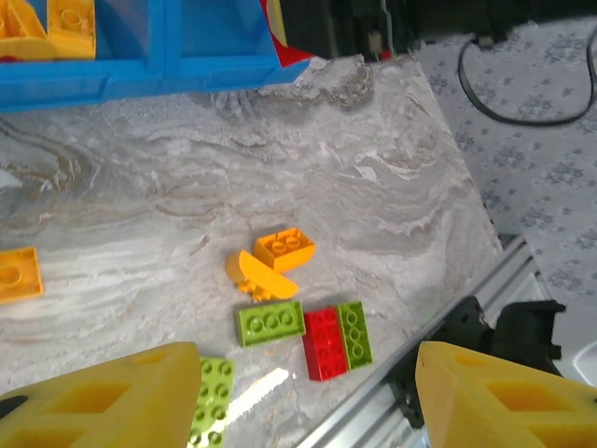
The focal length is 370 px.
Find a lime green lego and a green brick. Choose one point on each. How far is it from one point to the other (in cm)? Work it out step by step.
Lime green lego: at (210, 420), depth ≈ 27.1 cm
Green brick: at (278, 321), depth ≈ 33.1 cm
Offset in the image plane ≈ 7.5 cm
Depth offset = 33.1 - 27.1 = 6.0 cm
Straight-line distance = sqrt(offset in the image plane^2 + depth offset^2) = sqrt(7.5^2 + 6.0^2) = 9.6 cm
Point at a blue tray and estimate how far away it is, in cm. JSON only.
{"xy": [160, 47], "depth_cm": 26.5}
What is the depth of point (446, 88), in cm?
66.0
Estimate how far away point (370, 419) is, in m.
0.375
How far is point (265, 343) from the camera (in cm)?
33.1
